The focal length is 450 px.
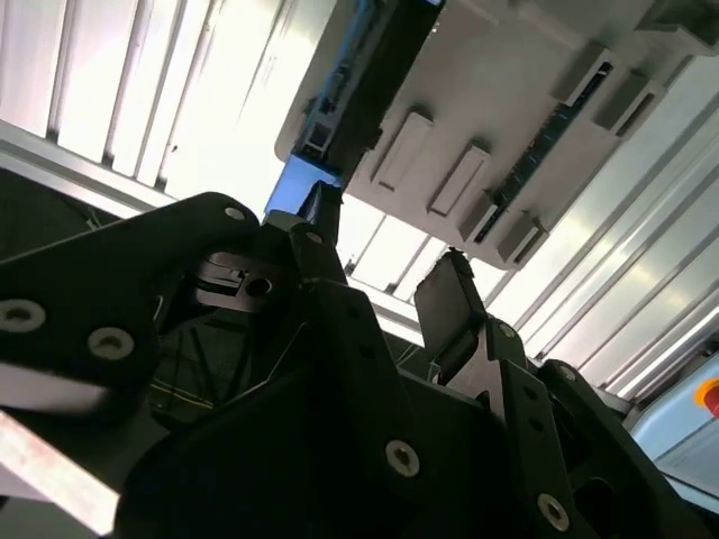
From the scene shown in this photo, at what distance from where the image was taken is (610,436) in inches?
3.83

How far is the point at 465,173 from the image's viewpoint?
1.013 ft

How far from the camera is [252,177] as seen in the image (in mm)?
331

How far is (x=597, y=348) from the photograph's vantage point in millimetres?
406

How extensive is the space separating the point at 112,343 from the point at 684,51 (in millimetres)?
341

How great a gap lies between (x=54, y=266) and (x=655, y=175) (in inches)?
14.75

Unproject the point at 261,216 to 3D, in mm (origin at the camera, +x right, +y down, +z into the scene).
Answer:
(-74, -40, 346)

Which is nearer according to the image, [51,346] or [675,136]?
[51,346]

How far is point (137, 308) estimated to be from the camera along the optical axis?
0.225ft

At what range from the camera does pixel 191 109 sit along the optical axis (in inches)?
12.08

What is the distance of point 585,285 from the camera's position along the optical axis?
37.3 cm

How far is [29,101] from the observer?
0.305m

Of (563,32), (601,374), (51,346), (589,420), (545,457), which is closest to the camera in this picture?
(51,346)

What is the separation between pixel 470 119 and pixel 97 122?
0.852ft

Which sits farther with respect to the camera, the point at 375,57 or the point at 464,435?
the point at 375,57

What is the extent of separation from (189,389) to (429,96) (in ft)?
4.534

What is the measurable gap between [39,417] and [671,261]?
1.390 feet

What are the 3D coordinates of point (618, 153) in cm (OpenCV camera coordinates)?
(18.7, -8.2, 31.6)

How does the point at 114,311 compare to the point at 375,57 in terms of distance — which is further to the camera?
the point at 375,57

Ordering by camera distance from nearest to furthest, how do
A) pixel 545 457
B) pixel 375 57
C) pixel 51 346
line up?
pixel 51 346
pixel 545 457
pixel 375 57

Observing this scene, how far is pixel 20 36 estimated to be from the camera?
0.284 m

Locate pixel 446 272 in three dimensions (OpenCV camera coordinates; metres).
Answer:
(0.029, 0.002, 0.146)

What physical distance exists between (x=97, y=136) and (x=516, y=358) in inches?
12.89
